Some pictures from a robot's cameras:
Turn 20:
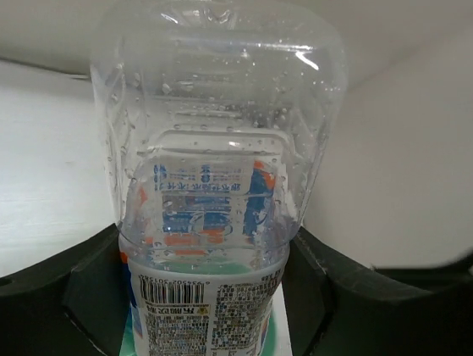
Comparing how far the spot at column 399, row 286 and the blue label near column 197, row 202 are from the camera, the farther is the blue label near column 197, row 202.
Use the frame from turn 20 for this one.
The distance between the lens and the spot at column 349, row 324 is 6 cm.
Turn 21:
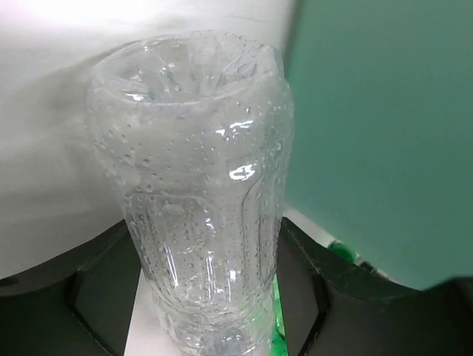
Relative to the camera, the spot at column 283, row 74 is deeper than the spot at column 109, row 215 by 3 cm.
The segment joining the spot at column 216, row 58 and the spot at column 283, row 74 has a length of 6 cm.
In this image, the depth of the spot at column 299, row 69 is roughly 17 cm.
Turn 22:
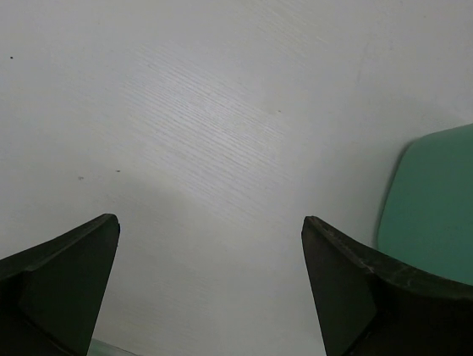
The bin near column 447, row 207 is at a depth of 31 cm.
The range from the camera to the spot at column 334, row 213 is 38 cm.
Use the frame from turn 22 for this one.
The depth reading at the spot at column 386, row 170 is 41 cm.
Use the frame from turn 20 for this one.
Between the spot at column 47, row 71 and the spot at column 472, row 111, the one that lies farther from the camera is the spot at column 472, row 111.
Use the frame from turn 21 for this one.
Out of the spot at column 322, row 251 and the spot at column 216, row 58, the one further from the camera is the spot at column 216, row 58.
